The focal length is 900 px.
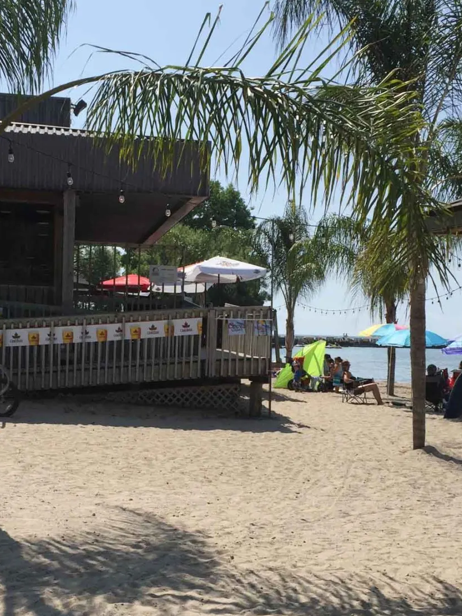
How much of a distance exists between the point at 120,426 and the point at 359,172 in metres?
7.33

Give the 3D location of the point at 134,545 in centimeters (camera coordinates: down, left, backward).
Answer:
(176, 72, -656)

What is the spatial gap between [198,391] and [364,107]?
32.0 ft

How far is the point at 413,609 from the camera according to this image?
5506mm

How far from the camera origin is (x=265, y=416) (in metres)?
16.3

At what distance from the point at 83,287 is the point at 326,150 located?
2413 cm

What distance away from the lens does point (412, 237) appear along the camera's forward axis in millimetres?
7131

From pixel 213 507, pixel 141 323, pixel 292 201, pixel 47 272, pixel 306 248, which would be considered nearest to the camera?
pixel 292 201

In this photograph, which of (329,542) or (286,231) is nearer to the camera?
(329,542)

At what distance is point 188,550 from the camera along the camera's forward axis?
651 centimetres

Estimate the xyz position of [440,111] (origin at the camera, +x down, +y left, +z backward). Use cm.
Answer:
(-301, -321, -1423)

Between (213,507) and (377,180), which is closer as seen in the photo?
(377,180)

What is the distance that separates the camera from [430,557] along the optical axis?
22.7ft

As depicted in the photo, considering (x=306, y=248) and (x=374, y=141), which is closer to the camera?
(x=374, y=141)

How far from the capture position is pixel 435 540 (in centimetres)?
755

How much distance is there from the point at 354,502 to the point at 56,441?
409 centimetres

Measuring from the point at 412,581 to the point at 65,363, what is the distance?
9.90m

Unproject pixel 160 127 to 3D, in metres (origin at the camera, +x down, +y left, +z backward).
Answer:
(-1.35, 0.53, -6.84)

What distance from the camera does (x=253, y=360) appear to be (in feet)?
52.0

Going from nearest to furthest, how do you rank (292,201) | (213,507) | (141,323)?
(292,201) → (213,507) → (141,323)

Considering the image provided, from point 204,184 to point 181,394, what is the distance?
13.0 ft

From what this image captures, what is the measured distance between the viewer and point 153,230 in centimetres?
2720

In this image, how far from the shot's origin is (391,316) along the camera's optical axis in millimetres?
31032
